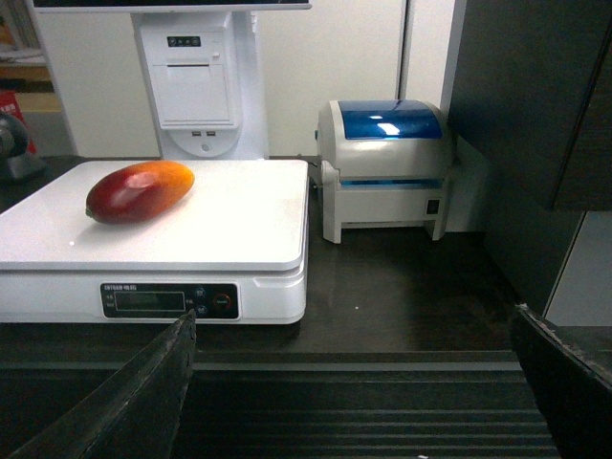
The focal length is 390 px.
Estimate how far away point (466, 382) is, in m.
0.40
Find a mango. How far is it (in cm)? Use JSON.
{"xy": [139, 189], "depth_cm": 39.1}
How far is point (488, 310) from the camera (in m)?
0.43
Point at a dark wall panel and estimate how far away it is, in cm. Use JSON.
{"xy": [535, 143], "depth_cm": 29.6}
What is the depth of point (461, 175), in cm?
51.1
